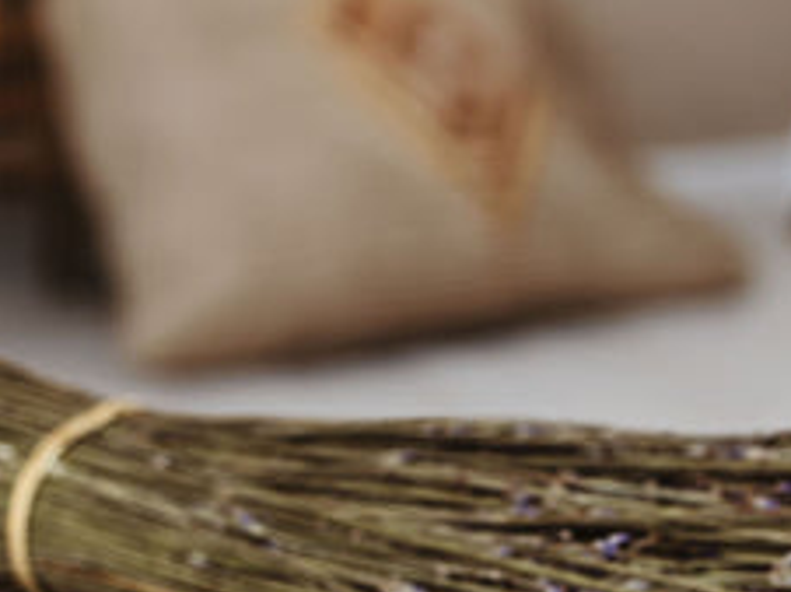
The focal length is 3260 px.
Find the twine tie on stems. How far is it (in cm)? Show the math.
Pixel: (40, 474)
Opposite edges: (8, 562), (103, 401)
Apparent span = sqrt((103 - 8)^2 + (562 - 401)^2) = 187 px
Physical span: about 3.7 cm
Depth = focal length * physical span / apparent span = 3260 * 3.7 / 187 = 64.5 cm
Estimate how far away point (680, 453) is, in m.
0.614
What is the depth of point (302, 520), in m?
0.624
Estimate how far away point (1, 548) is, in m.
0.643
